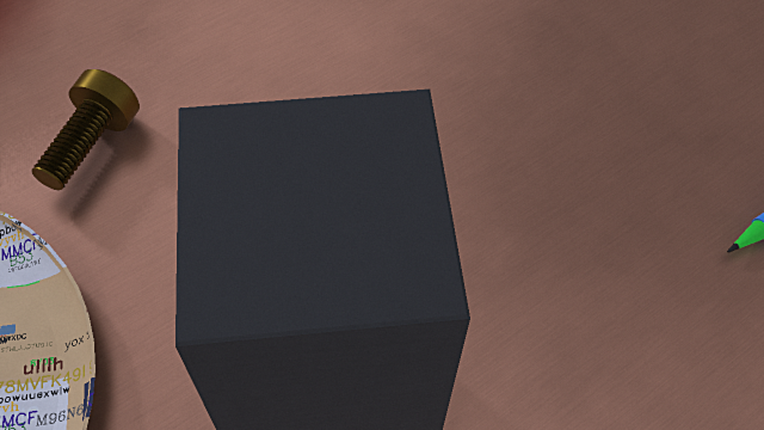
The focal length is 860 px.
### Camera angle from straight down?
31 deg

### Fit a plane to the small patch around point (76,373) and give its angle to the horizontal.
28 deg

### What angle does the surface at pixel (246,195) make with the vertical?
90 deg

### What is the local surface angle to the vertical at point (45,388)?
90 deg

